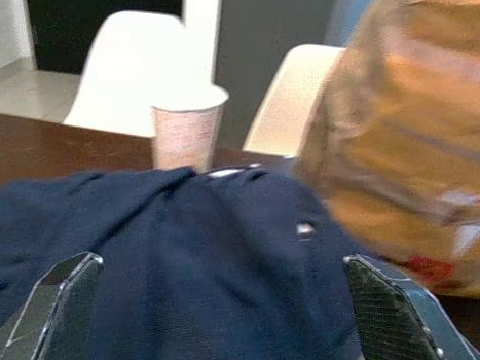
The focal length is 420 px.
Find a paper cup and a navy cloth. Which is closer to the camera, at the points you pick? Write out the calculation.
Paper cup: at (187, 115), depth ≈ 42.2 cm
Navy cloth: at (202, 325), depth ≈ 16.0 cm
Comparison: 16.0 < 42.2
Closer: navy cloth
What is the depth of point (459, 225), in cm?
23.4
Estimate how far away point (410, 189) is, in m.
0.23
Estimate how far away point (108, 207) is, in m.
0.23
